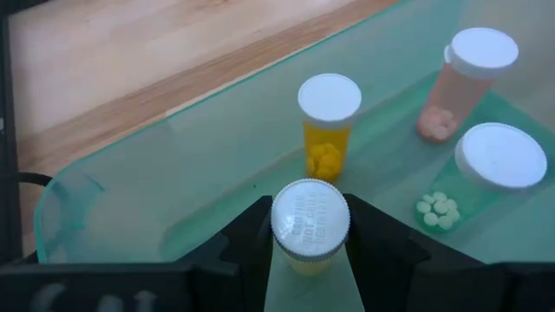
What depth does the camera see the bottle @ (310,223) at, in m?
roughly 0.097 metres

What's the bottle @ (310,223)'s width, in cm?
roughly 2.9 centimetres

